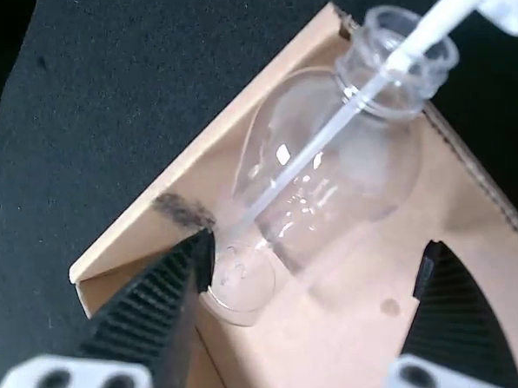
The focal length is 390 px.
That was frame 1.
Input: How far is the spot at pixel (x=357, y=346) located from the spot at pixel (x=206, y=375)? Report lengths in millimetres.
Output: 84 millimeters
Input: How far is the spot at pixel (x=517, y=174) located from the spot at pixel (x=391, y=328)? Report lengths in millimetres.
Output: 69 millimeters
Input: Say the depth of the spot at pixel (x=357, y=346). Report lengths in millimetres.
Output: 159 millimeters
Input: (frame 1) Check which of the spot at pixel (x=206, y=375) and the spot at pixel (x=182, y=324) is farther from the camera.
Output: the spot at pixel (x=206, y=375)
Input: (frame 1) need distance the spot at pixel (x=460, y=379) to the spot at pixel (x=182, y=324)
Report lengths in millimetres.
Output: 62 millimeters
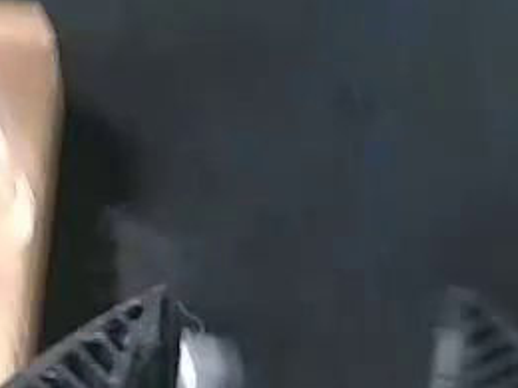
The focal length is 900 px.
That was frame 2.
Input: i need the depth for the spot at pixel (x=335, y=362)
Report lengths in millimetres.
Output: 280 millimeters
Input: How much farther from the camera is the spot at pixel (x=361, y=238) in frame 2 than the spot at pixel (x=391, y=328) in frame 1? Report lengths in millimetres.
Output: 143 millimeters
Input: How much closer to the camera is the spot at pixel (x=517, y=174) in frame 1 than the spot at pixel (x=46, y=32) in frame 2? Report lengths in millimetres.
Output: 149 millimeters
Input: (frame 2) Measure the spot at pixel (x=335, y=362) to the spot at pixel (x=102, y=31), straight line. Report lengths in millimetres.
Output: 136 millimeters
